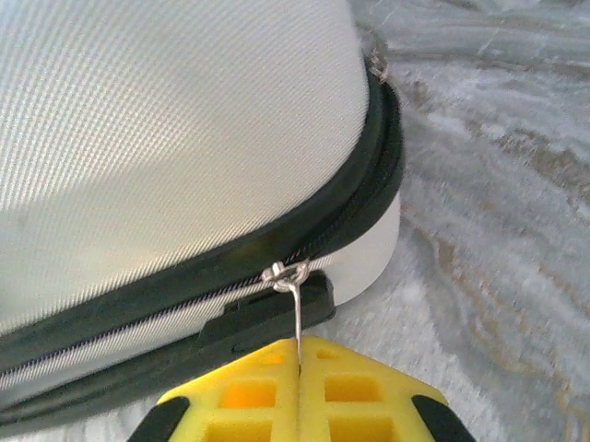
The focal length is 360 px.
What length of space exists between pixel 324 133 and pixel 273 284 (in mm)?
52

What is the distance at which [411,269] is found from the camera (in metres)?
0.215

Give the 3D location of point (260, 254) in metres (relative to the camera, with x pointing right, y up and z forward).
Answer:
(-0.011, -0.010, 0.110)

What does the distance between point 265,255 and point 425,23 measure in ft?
1.076

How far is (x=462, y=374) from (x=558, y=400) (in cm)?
4.0

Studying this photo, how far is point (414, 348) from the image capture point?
191mm

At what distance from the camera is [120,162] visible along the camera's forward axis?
0.082 metres

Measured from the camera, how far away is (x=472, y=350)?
0.183m

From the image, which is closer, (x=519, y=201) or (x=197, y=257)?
(x=197, y=257)

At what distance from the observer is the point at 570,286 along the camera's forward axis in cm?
18.6

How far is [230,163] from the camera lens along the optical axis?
0.302 feet

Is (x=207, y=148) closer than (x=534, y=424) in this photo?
Yes

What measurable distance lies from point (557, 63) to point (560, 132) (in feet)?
0.235

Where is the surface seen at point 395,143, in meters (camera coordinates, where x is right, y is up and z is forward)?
(0.034, 0.027, 0.122)

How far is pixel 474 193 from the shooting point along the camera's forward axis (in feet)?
0.754

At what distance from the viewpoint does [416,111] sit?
281mm

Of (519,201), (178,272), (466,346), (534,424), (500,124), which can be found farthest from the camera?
(500,124)
